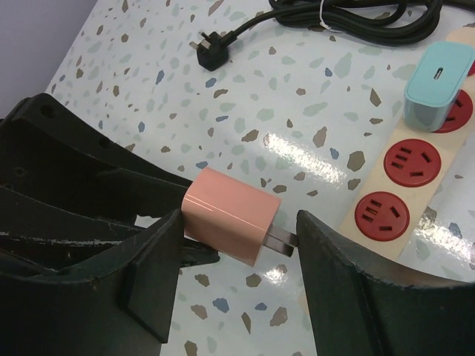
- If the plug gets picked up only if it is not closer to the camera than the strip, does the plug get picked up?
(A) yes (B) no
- (B)
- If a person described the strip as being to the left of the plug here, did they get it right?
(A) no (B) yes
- (A)
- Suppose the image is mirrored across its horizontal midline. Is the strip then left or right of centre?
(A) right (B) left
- (A)
